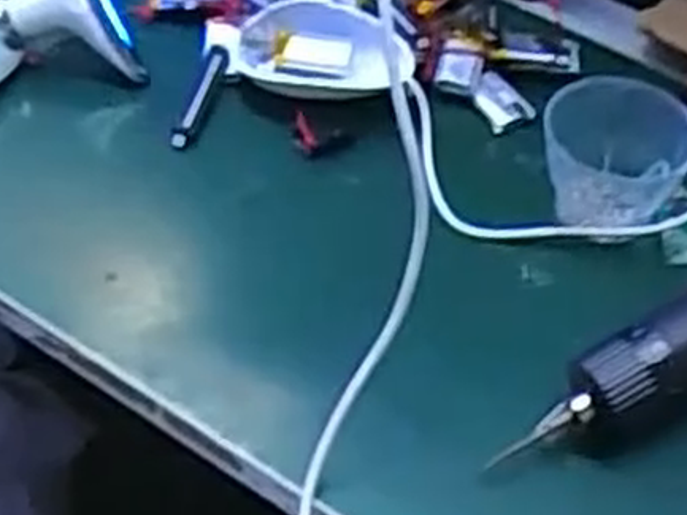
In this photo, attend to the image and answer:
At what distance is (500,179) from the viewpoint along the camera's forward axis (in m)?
0.540

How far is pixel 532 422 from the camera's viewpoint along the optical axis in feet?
1.440

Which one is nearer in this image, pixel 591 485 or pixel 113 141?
pixel 591 485

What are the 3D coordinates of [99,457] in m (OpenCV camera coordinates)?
(-0.163, 0.134, 0.848)

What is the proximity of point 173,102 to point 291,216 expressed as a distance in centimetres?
7.6

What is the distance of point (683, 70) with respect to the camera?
1.909ft

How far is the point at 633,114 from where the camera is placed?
51.0 centimetres

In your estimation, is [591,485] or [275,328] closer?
[591,485]

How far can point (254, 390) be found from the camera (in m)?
0.622

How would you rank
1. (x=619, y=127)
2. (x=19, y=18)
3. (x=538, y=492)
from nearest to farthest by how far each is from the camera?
(x=538, y=492) < (x=619, y=127) < (x=19, y=18)

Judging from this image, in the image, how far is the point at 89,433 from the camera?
84.8 centimetres

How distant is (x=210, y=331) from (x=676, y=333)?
0.262m

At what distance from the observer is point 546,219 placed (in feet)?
1.695

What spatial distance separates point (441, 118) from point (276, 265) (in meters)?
0.108

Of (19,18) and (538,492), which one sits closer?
(538,492)

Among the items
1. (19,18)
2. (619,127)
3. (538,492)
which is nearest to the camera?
(538,492)

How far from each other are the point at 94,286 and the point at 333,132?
0.161 metres

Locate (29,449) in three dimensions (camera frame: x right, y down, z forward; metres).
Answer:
(-0.209, 0.129, 0.853)

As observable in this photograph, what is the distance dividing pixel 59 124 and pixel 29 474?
34.2cm

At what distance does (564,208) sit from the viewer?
520 mm

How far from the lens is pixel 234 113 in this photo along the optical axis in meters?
0.573

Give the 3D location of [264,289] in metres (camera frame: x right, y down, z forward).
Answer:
(-0.038, 0.015, 0.605)

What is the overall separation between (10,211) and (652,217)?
31.8 centimetres
